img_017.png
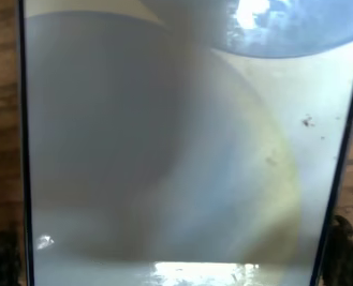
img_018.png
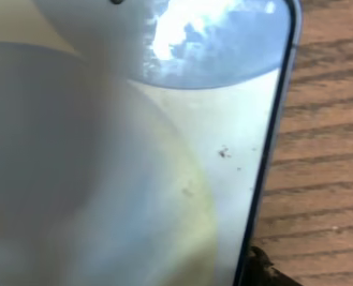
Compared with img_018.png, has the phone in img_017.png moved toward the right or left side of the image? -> right
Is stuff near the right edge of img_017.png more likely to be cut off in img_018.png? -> no
